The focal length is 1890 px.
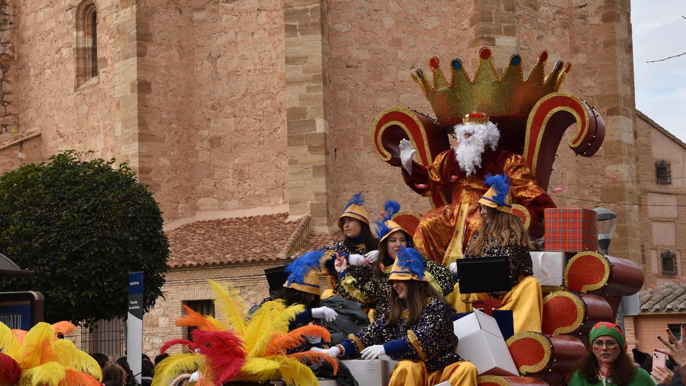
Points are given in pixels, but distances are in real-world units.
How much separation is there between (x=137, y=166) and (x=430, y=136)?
2318 cm

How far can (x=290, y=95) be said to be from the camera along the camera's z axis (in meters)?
42.7

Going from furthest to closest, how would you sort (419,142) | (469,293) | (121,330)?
(121,330) → (419,142) → (469,293)

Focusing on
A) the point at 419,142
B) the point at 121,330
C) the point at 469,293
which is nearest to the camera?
the point at 469,293

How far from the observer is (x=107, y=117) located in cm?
4684

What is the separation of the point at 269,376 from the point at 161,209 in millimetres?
33053

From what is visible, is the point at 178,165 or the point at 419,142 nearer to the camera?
the point at 419,142

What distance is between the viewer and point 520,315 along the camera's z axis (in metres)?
16.0

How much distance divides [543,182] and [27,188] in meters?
13.0

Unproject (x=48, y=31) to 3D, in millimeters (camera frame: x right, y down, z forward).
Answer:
(-7992, -4392, 51375)

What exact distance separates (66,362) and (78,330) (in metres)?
32.6

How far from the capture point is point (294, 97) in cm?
4256

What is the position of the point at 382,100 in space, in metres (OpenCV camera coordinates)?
(0.92, -2.14, 43.75)

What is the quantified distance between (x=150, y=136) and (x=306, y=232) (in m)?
5.59

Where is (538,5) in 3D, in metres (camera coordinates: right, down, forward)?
(4.67, -4.49, 45.19)

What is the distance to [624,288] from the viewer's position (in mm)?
17859

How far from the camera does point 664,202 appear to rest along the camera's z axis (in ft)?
210

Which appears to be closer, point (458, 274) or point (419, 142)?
point (458, 274)

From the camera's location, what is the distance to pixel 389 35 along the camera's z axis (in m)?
44.0

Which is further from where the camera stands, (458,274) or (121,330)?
(121,330)

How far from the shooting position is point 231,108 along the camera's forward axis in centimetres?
4562

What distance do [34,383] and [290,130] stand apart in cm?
3282

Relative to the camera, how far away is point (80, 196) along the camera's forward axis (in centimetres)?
3089
